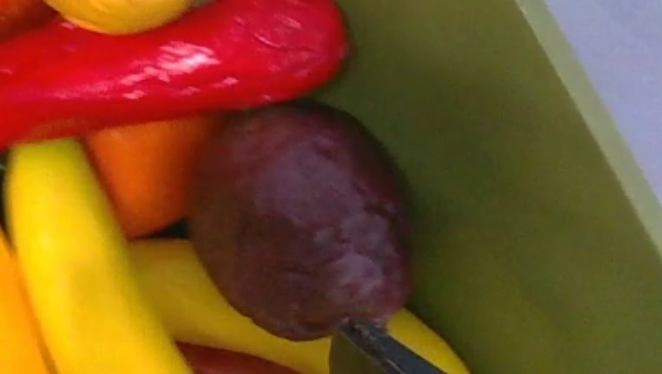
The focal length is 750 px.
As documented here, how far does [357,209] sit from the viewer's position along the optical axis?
0.192 m

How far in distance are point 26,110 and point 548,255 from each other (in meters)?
0.133

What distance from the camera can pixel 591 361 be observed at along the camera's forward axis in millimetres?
204

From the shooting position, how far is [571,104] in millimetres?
166

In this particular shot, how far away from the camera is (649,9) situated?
0.282 metres

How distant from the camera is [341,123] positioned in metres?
0.200

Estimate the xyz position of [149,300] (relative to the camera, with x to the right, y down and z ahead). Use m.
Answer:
(-0.051, 0.032, 0.207)

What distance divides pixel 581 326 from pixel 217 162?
0.329 feet

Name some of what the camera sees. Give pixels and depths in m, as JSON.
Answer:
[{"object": "purple bulb", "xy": [297, 215], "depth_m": 0.187}, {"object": "red chili", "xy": [131, 70], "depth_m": 0.173}]

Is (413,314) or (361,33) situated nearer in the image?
(361,33)

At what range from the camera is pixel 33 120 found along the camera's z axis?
6.98 inches

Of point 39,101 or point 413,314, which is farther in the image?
point 413,314

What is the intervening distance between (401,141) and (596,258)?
56mm

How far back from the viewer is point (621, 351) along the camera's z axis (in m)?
0.196

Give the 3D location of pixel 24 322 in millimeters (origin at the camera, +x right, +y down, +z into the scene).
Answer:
(-78, 35, 181)

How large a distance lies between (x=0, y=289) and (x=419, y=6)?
121 millimetres

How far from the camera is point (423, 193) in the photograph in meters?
0.214
